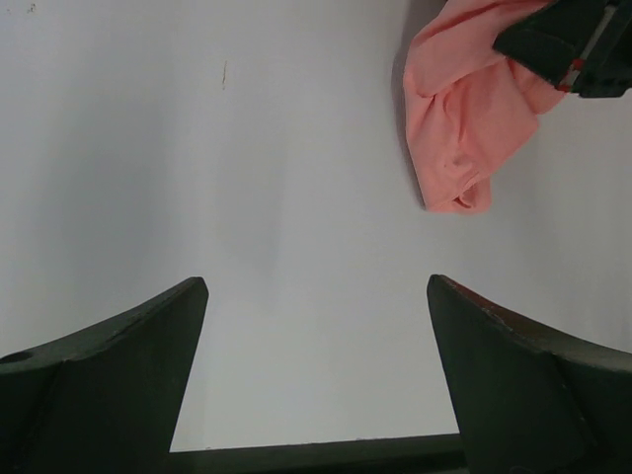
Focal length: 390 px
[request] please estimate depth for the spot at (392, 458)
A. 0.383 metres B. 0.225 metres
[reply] A.
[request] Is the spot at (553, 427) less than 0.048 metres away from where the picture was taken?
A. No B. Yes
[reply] A.
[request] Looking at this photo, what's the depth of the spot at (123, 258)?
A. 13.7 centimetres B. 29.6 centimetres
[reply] B.
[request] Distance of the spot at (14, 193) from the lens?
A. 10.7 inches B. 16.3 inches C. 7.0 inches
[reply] A.
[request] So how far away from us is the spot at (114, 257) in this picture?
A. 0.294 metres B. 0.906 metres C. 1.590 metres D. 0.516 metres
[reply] A.
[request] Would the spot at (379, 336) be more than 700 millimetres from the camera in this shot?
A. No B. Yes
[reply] A.
